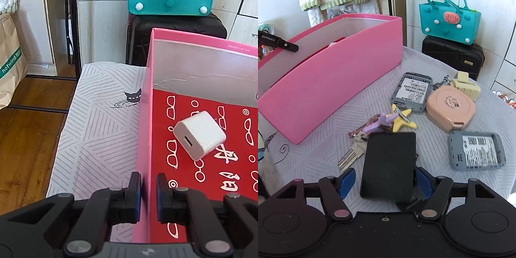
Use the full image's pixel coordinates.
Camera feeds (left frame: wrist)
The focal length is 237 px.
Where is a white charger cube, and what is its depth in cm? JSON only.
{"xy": [199, 135], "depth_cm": 23.1}
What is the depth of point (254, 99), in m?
0.29
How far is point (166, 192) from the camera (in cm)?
10.4
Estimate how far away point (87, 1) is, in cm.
84.4
